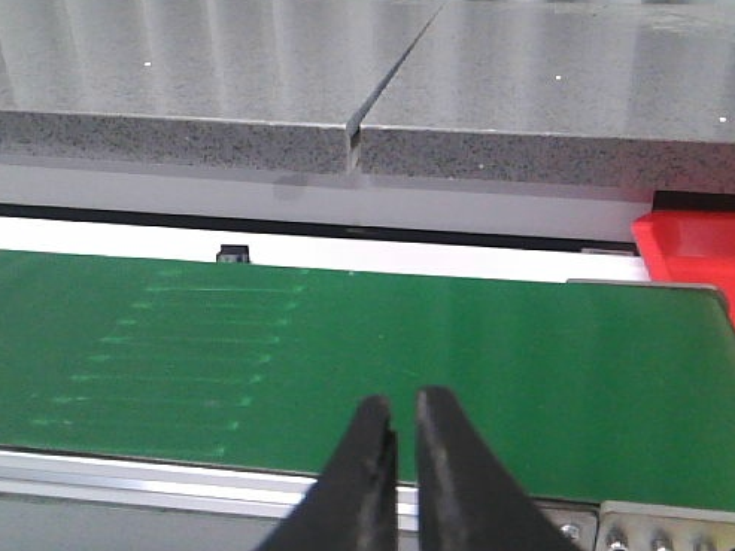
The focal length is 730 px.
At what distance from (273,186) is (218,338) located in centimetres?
26.2

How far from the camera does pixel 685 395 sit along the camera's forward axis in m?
0.298

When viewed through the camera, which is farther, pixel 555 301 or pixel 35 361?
pixel 555 301

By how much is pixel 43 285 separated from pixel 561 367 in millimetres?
259

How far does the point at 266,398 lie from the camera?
302 millimetres

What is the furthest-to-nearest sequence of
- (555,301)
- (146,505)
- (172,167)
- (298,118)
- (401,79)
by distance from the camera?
(401,79) → (172,167) → (298,118) → (555,301) → (146,505)

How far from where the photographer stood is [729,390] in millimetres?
300

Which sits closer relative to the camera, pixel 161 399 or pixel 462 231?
pixel 161 399

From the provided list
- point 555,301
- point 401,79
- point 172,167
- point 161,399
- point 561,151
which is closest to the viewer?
point 161,399

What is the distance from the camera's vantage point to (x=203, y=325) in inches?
13.73

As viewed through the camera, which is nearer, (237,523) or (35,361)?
(237,523)

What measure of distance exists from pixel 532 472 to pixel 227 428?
11.6 centimetres

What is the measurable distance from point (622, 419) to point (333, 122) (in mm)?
326

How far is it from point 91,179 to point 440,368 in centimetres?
40.6

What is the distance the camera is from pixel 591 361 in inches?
12.55

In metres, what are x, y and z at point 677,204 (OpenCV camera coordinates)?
(0.226, -0.052, 0.527)

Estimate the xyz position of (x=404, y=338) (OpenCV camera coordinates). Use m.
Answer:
(0.017, 0.029, 0.337)

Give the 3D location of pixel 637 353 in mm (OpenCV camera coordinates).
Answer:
(120, 35, 323)

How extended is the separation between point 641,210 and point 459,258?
0.138 metres

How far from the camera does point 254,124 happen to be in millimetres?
542

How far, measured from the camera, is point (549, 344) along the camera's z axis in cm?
33.0

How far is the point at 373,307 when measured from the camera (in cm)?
36.0

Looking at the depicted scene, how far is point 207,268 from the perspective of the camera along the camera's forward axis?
39.5cm
